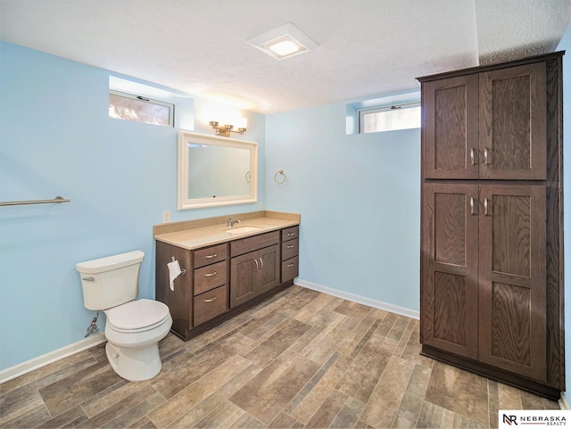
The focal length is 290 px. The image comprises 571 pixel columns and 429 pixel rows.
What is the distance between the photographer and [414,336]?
258 cm

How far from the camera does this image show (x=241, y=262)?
116 inches

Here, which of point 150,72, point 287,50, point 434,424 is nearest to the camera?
point 434,424

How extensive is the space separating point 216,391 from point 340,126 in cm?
284

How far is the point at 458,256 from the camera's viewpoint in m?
2.08

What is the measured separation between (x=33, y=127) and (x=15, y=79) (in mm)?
308

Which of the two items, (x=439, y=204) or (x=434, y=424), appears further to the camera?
(x=439, y=204)

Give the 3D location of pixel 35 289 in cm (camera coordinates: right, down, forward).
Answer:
(-181, 54, 208)

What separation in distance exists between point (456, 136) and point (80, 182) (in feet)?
9.34

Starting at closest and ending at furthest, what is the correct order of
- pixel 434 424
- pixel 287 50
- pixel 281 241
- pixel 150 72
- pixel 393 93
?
pixel 434 424 → pixel 287 50 → pixel 150 72 → pixel 393 93 → pixel 281 241

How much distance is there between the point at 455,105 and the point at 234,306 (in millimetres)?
2552

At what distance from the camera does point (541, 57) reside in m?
1.73

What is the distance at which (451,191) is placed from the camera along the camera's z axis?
2074 mm

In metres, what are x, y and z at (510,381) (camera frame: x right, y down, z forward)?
(1.52, 1.13, 1.94)

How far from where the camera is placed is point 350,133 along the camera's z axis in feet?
10.9

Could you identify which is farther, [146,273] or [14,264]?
[146,273]

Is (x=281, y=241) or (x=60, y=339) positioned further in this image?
(x=281, y=241)

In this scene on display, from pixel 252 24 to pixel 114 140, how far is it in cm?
155

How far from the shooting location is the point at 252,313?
119 inches

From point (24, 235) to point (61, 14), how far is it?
145cm

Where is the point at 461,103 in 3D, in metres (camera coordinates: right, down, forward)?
(1.23, -0.78, 2.01)

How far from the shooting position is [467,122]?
1993mm

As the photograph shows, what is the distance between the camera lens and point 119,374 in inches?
80.0
